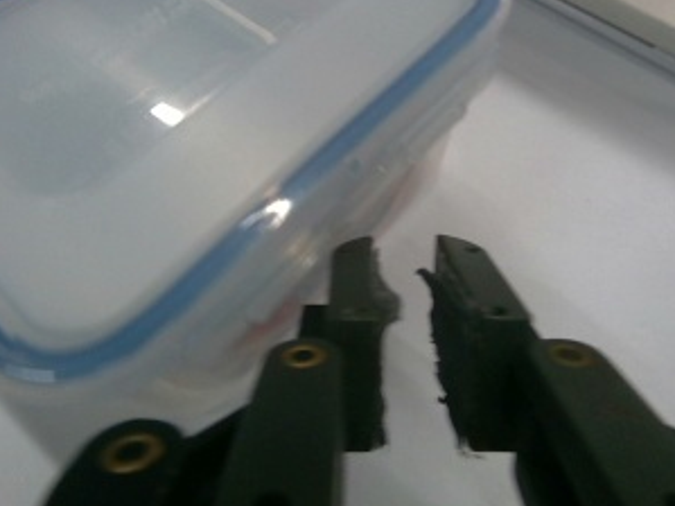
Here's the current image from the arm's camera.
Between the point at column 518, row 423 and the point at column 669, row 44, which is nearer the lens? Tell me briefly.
the point at column 518, row 423

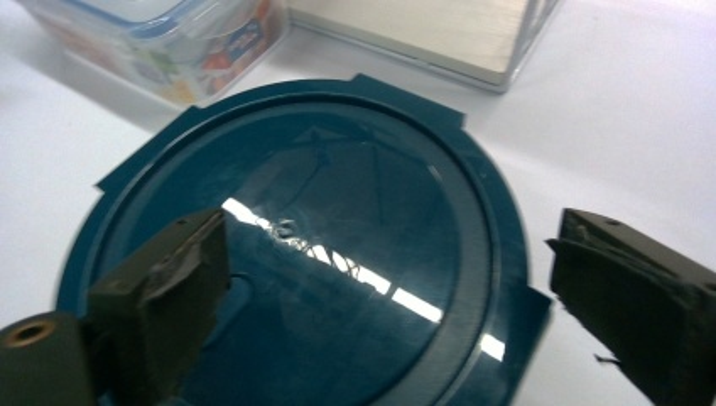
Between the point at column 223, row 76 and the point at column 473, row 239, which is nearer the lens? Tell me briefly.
the point at column 473, row 239

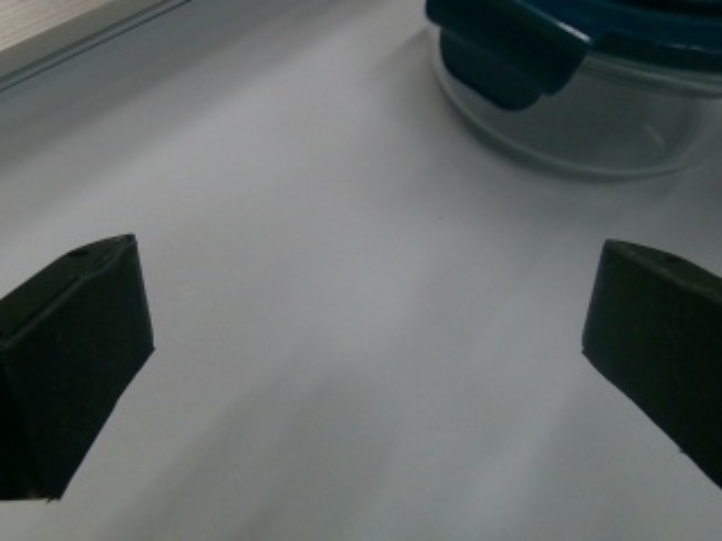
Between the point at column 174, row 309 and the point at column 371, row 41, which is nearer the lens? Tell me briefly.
the point at column 174, row 309

